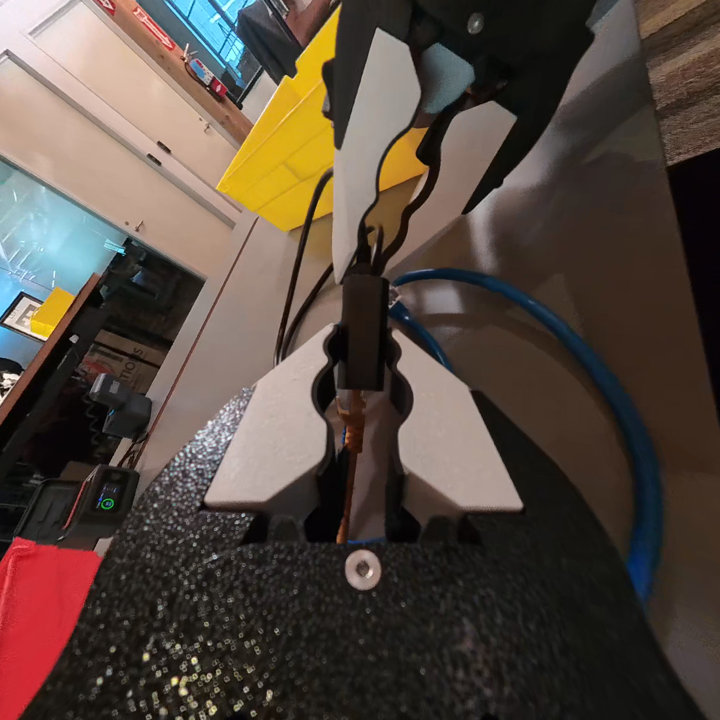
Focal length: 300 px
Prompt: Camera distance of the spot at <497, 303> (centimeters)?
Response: 16.0cm

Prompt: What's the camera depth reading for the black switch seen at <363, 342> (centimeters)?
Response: 13.1cm

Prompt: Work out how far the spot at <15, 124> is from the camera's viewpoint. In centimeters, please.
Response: 285.9cm

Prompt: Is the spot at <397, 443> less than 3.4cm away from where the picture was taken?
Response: no

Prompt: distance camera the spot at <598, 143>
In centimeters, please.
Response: 16.1cm

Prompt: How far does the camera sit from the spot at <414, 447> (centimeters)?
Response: 7.6cm

